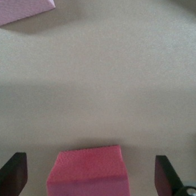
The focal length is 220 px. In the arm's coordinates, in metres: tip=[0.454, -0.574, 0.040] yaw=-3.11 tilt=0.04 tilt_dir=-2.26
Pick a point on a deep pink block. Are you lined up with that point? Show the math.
Deep pink block: pixel (86, 179)
Spot straight below the gripper: (91, 166)
Offset right in the picture ≈ -0.002 m
Offset up in the picture ≈ -0.004 m
Picture right, in the arm's axes = (cos(yaw), sin(yaw)) = (cos(-3.11), sin(-3.11)) = (-1.000, -0.032)
Picture up, in the arm's axes = (-sin(yaw), cos(yaw)) = (0.032, -1.000)
Move = offset right · picture right + offset up · picture up = -0.002 · (-1.000, -0.032) + (-0.004) · (0.032, -1.000) = (0.002, 0.004) m
New position = tip + move = (0.454, -0.574) + (0.002, 0.004) = (0.456, -0.570) m
Distance to move = √(0.002² + 0.004²) = 0.004 m
Lined up (within 0.02 m)? 0.004 < 0.02, so yes
